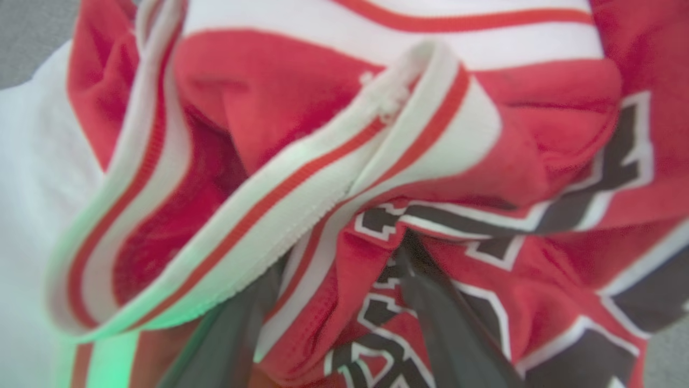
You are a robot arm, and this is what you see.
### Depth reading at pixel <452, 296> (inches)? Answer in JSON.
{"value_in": 2.8}

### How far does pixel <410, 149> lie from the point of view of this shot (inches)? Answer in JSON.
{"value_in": 2.4}

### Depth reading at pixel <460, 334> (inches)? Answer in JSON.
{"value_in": 2.5}

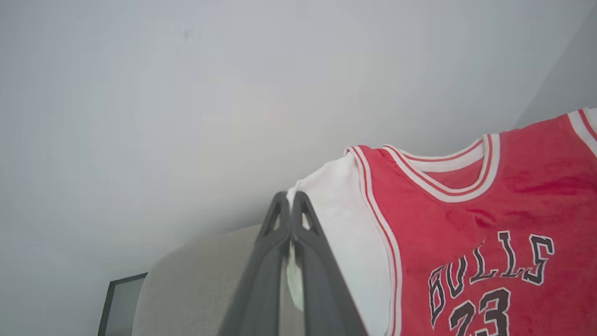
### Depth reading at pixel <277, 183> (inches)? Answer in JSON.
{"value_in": 23.6}

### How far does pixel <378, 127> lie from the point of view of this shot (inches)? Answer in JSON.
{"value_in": 20.0}

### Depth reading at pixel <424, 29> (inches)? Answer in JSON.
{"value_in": 13.9}

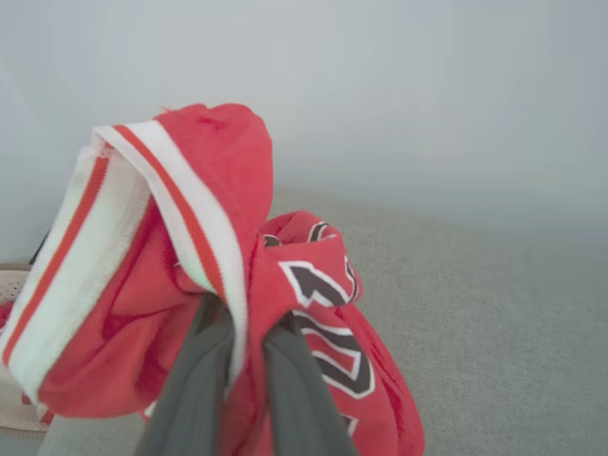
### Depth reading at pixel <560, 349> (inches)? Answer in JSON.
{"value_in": 14.9}

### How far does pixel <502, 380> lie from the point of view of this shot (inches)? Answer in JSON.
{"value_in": 13.7}

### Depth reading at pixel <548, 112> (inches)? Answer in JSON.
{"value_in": 16.4}

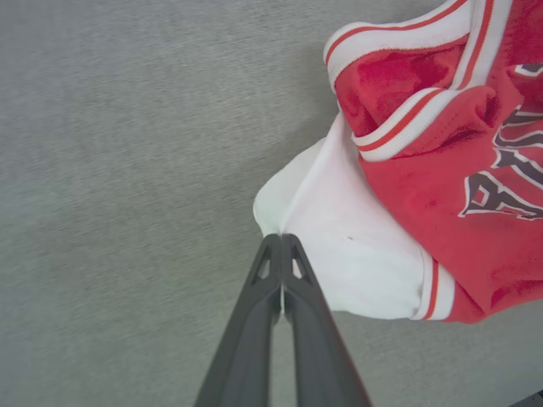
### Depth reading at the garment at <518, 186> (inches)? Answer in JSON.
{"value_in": 6.3}

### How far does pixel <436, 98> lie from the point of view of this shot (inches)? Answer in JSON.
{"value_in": 5.7}

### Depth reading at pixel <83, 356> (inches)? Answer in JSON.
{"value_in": 6.6}

